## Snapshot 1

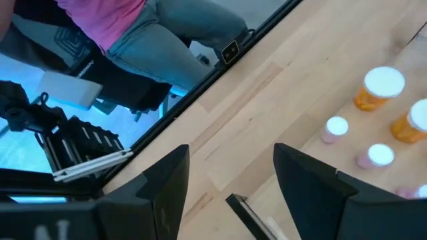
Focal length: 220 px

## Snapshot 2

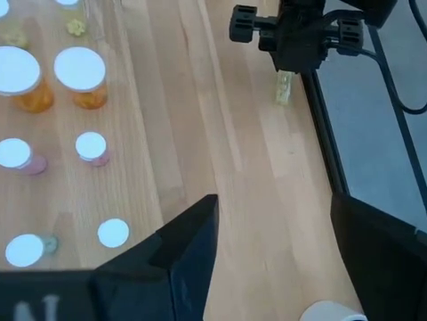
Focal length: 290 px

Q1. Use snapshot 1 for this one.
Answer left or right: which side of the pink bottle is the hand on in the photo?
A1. Left.

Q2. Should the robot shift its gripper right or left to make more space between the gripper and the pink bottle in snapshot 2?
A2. Right.

